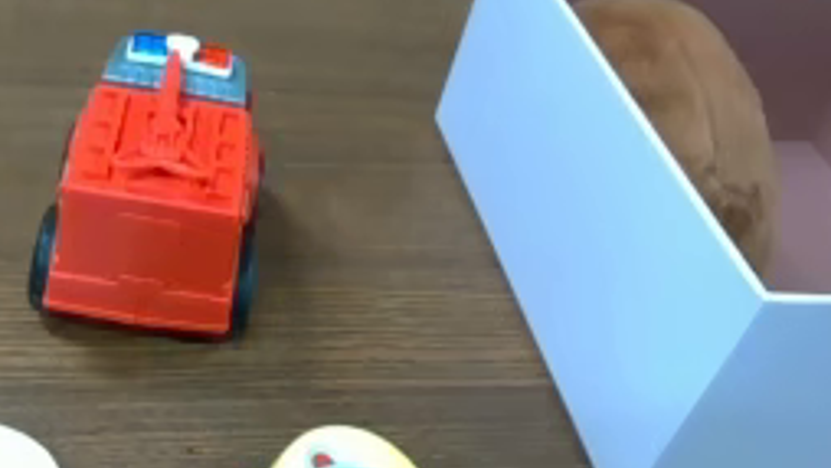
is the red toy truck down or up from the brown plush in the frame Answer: down
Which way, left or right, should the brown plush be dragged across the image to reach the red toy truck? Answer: left
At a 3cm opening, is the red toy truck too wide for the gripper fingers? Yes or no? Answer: yes
